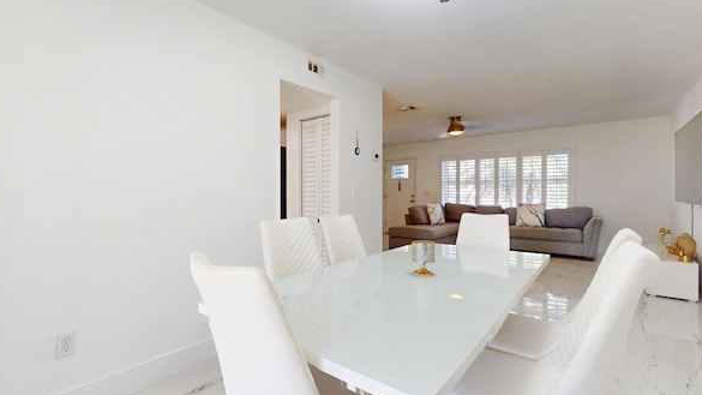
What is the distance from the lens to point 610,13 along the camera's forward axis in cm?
218

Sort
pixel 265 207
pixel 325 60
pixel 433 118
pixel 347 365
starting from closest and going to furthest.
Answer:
pixel 347 365, pixel 265 207, pixel 325 60, pixel 433 118

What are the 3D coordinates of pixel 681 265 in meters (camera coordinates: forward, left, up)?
(3.34, -3.27, -0.68)

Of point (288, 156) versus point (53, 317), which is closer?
point (53, 317)

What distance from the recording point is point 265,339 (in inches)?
29.3

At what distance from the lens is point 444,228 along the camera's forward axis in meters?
6.07

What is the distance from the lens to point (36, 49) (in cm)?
154

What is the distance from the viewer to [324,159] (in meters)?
3.39

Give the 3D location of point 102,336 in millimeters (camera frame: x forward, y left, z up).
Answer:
(1744, 1287, -720)

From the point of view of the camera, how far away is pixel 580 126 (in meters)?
6.00

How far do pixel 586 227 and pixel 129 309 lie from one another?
19.6 ft

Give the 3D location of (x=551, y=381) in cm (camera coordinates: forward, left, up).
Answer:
(113, -67, -61)

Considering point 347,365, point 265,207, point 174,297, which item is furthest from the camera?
point 265,207

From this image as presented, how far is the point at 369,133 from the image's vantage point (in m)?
3.55

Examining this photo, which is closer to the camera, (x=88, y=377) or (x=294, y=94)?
(x=88, y=377)

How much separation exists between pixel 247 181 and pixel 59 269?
3.72 ft

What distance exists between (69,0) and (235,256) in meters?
1.65

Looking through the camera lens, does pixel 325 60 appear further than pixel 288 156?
No

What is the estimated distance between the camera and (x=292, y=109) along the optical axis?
363 cm

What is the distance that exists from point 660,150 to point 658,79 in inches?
102

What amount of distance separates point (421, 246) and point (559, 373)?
27.5 inches

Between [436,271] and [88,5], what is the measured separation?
222 cm

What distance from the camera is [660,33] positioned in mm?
2452
